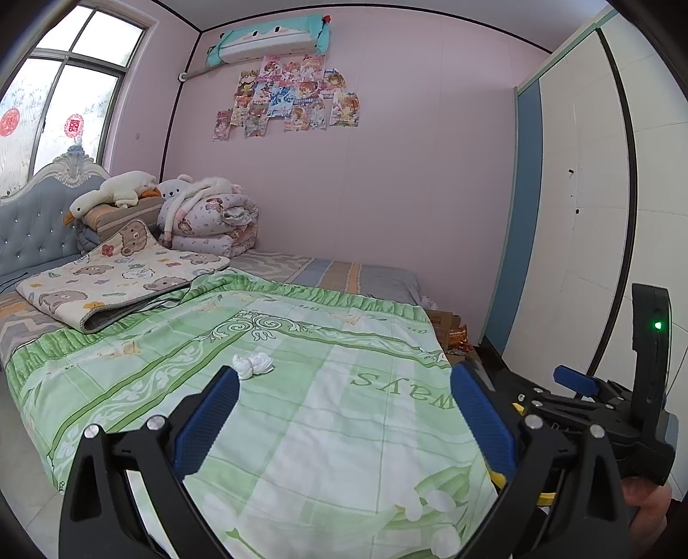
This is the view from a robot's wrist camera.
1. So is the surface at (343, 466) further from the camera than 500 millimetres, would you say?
no
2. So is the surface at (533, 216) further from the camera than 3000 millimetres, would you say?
no
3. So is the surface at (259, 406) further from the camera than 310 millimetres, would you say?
yes
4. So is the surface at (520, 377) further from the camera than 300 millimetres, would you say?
no
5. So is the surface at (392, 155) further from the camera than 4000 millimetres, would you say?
no
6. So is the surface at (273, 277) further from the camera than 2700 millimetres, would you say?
no
